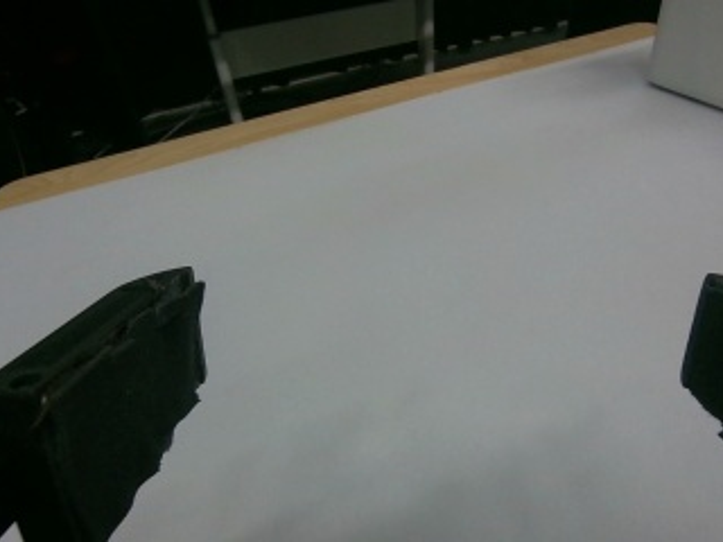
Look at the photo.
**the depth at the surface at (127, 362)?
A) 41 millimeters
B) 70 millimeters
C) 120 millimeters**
B

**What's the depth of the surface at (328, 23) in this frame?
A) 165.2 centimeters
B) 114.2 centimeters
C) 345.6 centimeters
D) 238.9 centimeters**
A

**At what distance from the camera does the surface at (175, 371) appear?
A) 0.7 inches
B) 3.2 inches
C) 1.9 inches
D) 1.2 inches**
B

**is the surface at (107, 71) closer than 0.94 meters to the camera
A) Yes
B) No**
B

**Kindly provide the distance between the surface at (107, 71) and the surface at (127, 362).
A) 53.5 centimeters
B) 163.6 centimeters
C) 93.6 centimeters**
B

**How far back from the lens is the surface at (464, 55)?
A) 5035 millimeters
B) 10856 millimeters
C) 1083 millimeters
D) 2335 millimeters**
D

